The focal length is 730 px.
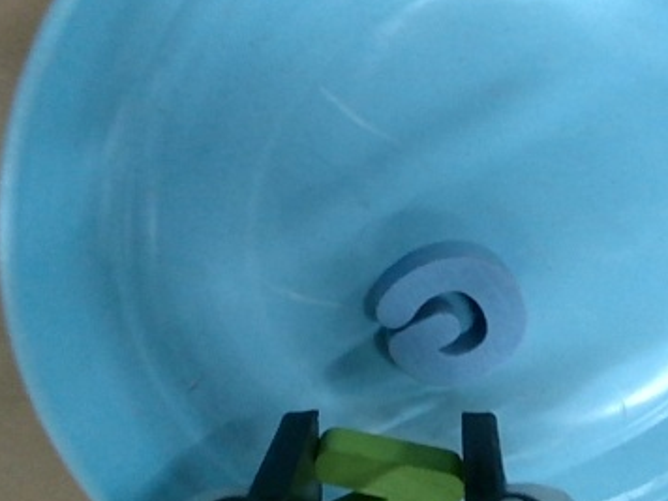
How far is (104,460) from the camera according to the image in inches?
6.27

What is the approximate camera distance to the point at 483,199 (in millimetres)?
150

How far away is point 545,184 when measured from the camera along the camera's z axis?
148mm

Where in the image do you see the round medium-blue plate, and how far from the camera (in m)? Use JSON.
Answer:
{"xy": [209, 74], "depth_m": 0.140}

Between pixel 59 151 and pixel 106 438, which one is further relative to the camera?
pixel 106 438

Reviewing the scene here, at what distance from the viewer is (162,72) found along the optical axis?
0.138m

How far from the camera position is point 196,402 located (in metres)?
0.165

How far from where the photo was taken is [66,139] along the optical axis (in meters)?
0.138

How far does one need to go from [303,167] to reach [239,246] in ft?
0.071

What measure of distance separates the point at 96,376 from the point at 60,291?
1.9cm

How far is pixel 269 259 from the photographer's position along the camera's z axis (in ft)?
0.513

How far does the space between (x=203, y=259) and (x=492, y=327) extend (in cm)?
6.2

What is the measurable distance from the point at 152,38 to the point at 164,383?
72 millimetres

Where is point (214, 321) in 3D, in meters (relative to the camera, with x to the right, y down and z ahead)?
(-0.025, 0.015, 0.161)

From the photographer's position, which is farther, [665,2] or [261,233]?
[261,233]

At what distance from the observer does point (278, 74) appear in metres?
0.141

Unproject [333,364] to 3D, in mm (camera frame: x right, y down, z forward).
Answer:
(0, 25, 166)
